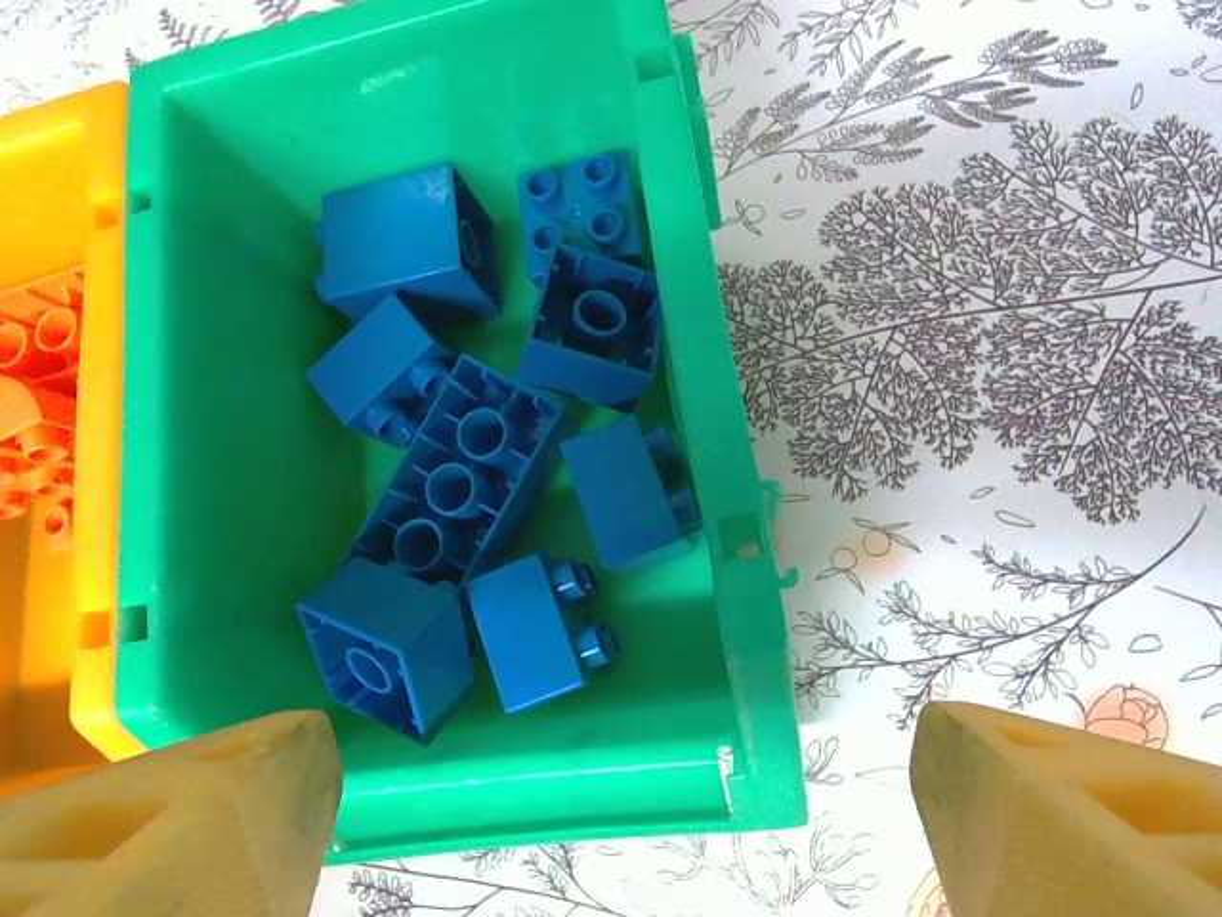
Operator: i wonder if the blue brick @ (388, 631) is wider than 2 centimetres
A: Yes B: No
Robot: A
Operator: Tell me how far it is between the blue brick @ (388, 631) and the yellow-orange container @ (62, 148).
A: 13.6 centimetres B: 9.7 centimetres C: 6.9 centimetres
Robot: A
